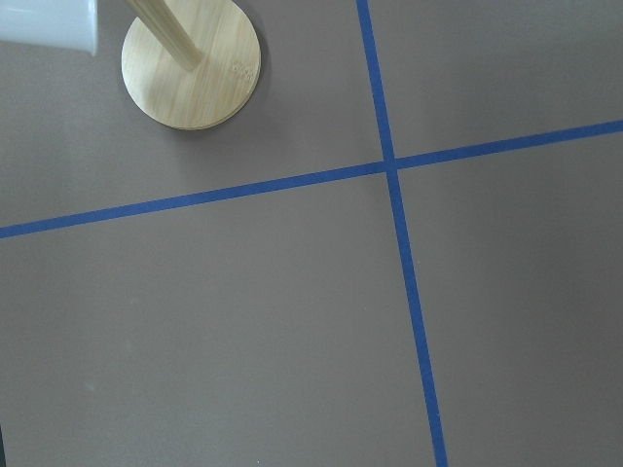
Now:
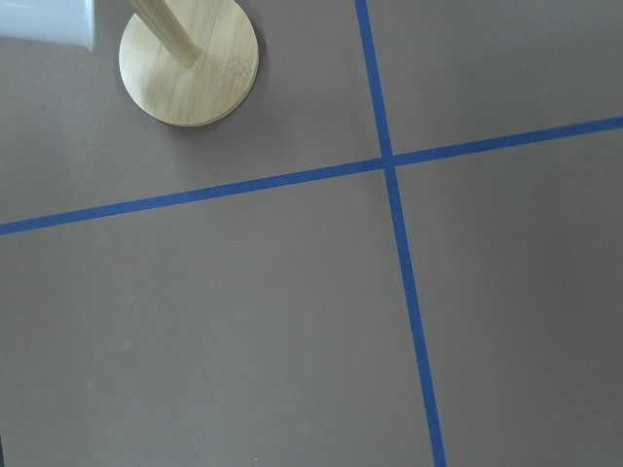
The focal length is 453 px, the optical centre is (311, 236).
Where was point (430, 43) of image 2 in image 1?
[432, 46]
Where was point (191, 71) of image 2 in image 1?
[193, 75]
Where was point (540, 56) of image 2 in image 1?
[542, 59]
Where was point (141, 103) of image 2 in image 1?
[143, 107]
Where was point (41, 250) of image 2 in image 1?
[43, 253]
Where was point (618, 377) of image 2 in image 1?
[621, 380]
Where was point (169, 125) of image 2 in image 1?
[172, 129]
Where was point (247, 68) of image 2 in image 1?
[249, 71]
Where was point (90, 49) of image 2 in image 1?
[93, 53]
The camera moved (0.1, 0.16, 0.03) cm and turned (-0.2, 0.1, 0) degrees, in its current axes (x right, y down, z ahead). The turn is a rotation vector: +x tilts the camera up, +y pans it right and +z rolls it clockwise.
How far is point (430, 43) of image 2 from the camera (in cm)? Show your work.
In image 1: (432, 46)
Lens distortion: small
Corrected for the turn = (432, 46) rotated by (0.2, -0.1, 0) degrees = (431, 44)
Parallax in x = 431 - 430 = 1 px, too small to triangulate
Depth by eye: about 40.1 cm
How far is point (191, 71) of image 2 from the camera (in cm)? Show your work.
In image 1: (193, 75)
Lens distortion: small
Corrected for the turn = (193, 75) rotated by (0.2, -0.1, 0) degrees = (192, 73)
Parallax in y = 73 - 71 = 2 px, too small to triangulate
Depth by eye: about 40.3 cm
